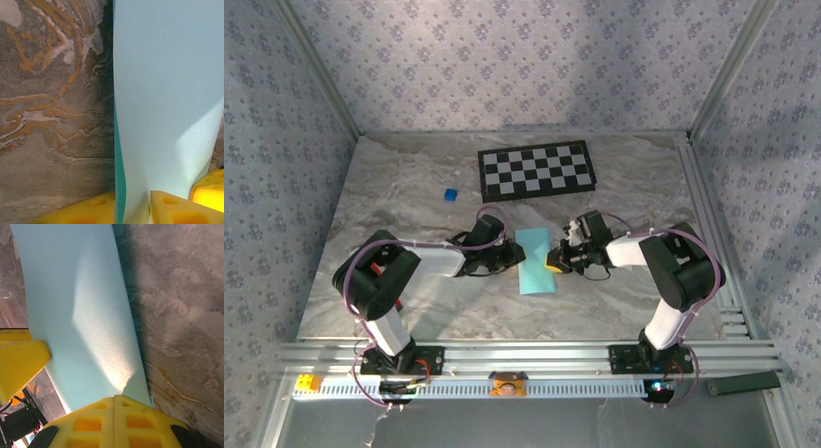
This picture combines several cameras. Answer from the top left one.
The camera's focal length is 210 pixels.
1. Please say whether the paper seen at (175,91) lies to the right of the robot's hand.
yes
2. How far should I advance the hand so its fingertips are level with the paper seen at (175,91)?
1.4 inches.
